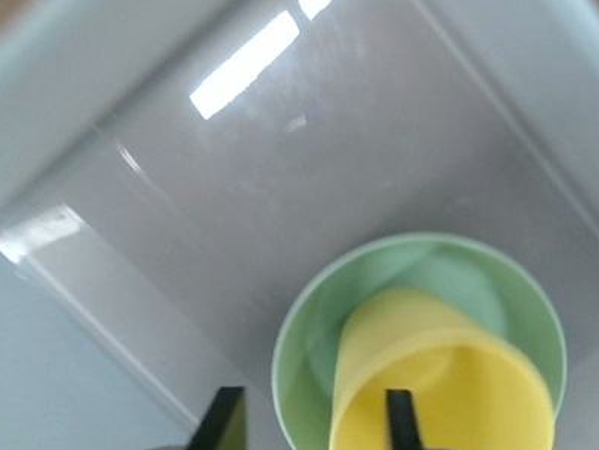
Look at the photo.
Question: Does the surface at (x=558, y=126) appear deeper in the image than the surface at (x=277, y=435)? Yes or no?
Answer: no

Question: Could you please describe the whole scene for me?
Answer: A yellow cup sits tilted in a light green bowl on a smooth, shiny grey surface. Two dark gripper tips show at the bottom edge, one of them in front of the cup. Bright reflections appear on the left and near the top, and the picture is somewhat blurry.

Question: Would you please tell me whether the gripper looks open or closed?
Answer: It looks open.

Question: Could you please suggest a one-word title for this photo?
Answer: Tableware

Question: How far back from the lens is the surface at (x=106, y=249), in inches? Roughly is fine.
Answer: Looks like 11 inches.

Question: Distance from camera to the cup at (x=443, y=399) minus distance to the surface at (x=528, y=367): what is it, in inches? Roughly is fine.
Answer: The cup at (x=443, y=399) is 3 inches farther back.

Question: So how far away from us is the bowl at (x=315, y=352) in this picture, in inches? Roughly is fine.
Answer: Approximately 11 inches.

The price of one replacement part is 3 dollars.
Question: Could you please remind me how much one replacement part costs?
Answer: 3 dollars

